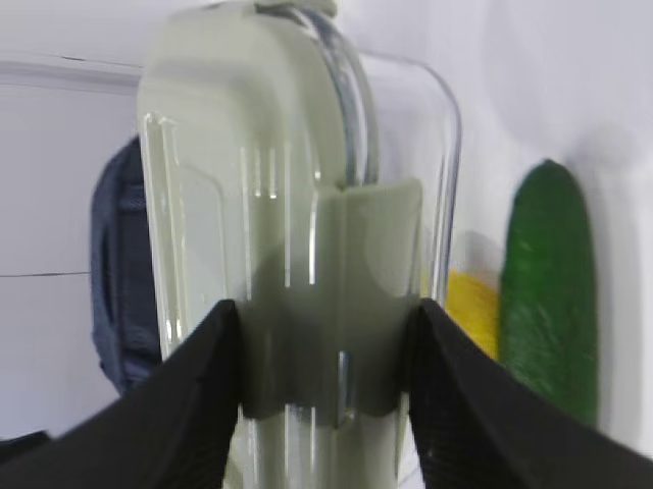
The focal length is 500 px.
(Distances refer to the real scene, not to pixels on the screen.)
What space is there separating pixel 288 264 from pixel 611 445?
56 millimetres

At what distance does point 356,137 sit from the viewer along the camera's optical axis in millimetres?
87

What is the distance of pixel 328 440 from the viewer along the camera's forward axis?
9.9cm

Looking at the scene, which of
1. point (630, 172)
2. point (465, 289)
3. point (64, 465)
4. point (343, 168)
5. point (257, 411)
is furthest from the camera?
point (465, 289)

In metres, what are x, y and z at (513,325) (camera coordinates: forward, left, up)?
(0.256, -0.094, -0.051)

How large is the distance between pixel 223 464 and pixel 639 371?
0.195 m

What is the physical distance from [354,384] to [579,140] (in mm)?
193

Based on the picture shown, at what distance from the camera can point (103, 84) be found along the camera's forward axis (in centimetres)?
91.8

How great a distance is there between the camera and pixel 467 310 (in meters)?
0.285

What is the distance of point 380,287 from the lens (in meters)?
0.093

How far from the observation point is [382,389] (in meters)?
0.100

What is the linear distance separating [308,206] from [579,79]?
7.95 inches

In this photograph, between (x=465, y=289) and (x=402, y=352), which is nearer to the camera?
(x=402, y=352)

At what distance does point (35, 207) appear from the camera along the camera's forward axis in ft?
2.748

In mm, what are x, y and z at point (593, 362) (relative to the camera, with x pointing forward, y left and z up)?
(232, -122, -63)

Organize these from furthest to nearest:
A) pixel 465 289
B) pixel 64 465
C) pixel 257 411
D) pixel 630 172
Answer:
pixel 465 289, pixel 630 172, pixel 257 411, pixel 64 465

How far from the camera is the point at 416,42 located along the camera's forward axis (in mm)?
345

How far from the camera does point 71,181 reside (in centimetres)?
87.2

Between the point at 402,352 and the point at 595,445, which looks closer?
the point at 595,445

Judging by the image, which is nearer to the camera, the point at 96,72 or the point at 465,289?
the point at 465,289

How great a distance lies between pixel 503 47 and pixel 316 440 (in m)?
0.245

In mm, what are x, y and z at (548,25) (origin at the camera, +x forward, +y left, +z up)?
(250, -109, 99)

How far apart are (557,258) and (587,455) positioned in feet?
0.646
